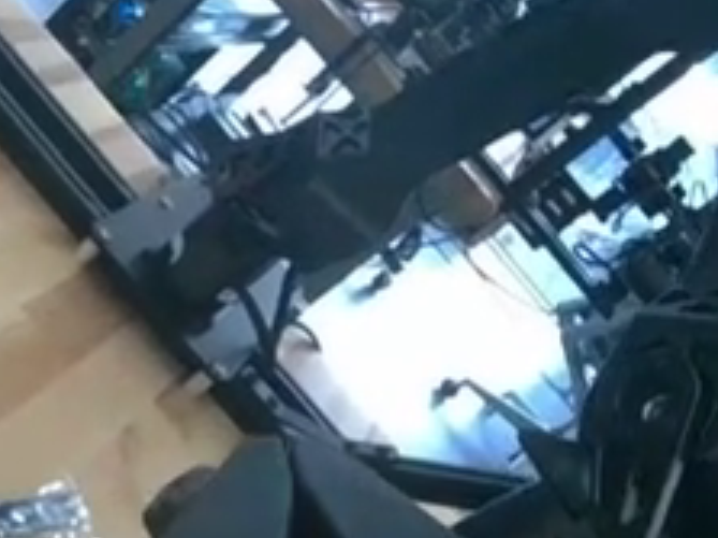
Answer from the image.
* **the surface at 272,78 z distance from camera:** 3134 millimeters
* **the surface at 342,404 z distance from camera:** 762 millimeters
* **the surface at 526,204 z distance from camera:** 1978 millimeters
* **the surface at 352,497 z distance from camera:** 90 millimeters
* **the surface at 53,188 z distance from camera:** 638 millimeters
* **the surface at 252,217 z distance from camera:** 618 millimeters
